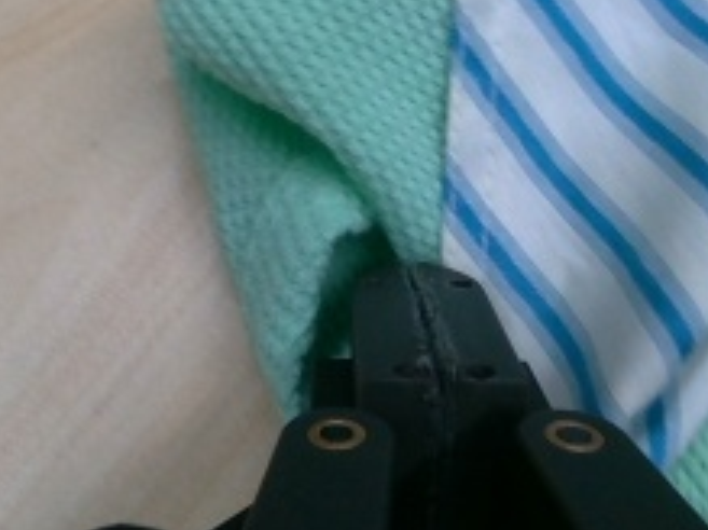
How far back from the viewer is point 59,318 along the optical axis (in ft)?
0.357

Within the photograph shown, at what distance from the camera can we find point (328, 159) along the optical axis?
0.096 m

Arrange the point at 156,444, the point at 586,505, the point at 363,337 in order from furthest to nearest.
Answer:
the point at 156,444 > the point at 363,337 > the point at 586,505

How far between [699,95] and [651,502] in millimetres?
69

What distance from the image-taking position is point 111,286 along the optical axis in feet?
0.366

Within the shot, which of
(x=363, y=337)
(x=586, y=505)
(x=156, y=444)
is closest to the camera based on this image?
(x=586, y=505)

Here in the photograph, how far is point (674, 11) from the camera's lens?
0.351 feet

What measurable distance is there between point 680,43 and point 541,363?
0.053 meters

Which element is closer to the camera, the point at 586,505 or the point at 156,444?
the point at 586,505

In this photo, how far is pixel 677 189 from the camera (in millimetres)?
100

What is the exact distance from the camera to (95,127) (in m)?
0.121

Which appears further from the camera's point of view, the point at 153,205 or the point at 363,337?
the point at 153,205

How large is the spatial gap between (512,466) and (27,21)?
11.4 cm

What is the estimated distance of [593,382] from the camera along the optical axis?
95 mm

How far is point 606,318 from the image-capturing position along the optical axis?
9.7 cm

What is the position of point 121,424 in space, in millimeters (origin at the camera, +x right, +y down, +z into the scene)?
(-35, 24, 104)

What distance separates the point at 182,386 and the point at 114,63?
6.0cm

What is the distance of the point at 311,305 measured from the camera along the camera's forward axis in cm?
9.1

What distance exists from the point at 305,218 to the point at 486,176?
0.086ft

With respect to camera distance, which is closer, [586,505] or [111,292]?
[586,505]

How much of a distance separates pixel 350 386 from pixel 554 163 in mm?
44

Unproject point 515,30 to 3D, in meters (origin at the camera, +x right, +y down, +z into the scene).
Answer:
(0.023, -0.034, 0.101)

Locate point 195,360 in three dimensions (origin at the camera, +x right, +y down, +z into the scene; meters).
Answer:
(-0.025, 0.015, 0.109)
